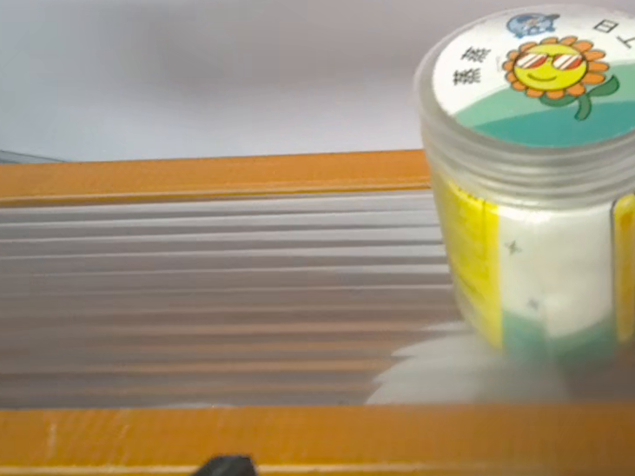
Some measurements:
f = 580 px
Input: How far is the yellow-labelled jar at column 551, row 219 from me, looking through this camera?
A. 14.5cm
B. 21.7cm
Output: A
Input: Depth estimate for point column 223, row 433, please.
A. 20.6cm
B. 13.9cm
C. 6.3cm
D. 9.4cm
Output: A
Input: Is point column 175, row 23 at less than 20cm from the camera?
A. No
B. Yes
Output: A
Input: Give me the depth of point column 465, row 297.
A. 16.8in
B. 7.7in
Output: B
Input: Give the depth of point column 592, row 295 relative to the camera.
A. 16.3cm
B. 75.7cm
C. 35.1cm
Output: A
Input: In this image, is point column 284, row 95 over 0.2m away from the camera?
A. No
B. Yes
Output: B
